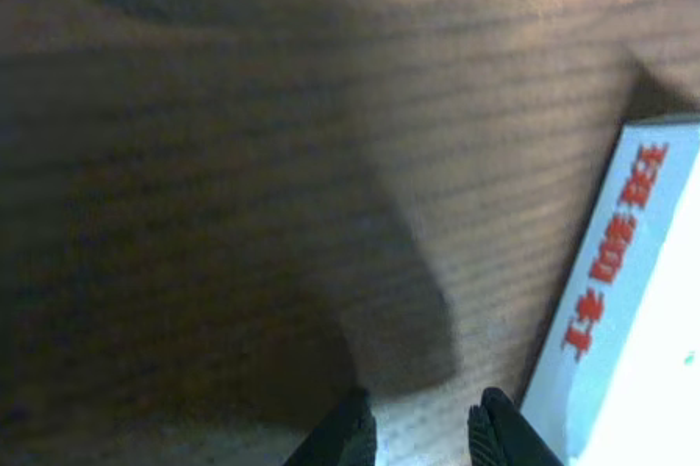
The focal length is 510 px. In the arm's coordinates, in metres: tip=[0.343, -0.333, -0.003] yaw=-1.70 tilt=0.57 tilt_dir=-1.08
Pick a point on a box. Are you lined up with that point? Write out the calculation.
Box: at (661, 354)
Where the gripper would land: (394, 396)
Gap right in the picture ≈ 0.044 m
Gap up in the picture ≈ 0.011 m
Picture right, in the arm's axes = (cos(yaw), sin(yaw)) = (cos(-1.70), sin(-1.70)) = (-0.129, -0.992)
Picture up, in the arm's axes = (-sin(yaw), cos(yaw)) = (0.992, -0.129)
Move = gap right × picture right + gap up × picture up = 0.044 × (-0.129, -0.992) + 0.011 × (0.992, -0.129) = (0.005, -0.045) m
Target = tip + move = (0.343, -0.333) + (0.005, -0.045) = (0.348, -0.378) m
Distance to move = √(0.005² + (-0.045)²) = 0.045 m
Lined up (within 0.02 m)? 0.045 ≥ 0.02, so no
